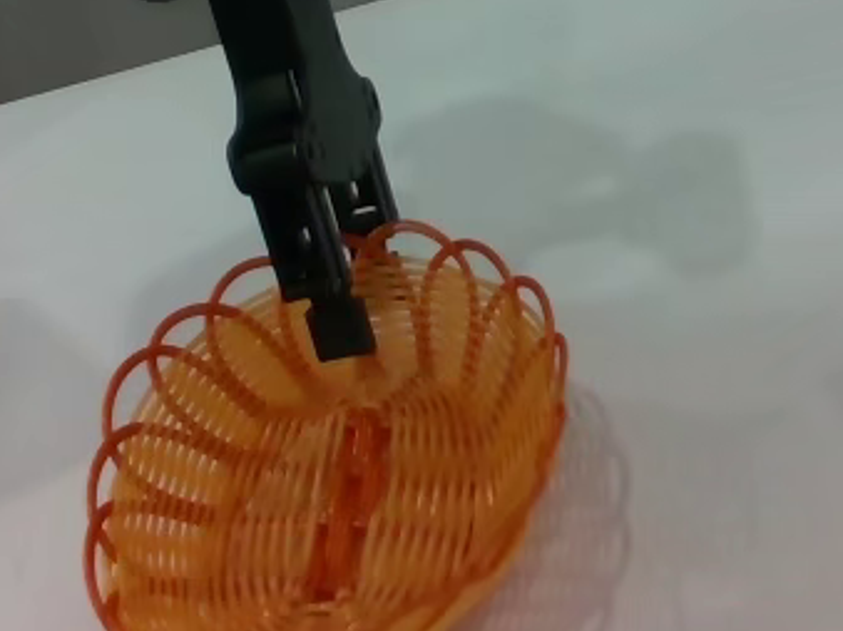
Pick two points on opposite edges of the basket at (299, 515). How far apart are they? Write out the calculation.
True size ≈ 13.3 cm
Edges: (99, 448), (551, 468)
Size in the image = √((551 − 99)² + (468 − 448)²) = 452 px
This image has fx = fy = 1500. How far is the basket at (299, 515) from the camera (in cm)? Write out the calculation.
Depth = focal length × true size ÷ size in the image = 1500 × 13.3 ÷ 452 = 44.1 cm
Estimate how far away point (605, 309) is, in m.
0.552
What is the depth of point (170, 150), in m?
0.699
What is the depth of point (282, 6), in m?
0.423
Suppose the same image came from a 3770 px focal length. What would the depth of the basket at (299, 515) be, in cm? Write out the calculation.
Depth = focal length × true size ÷ size in the image = 3770 × 13.3 ÷ 452 = 110.9 cm
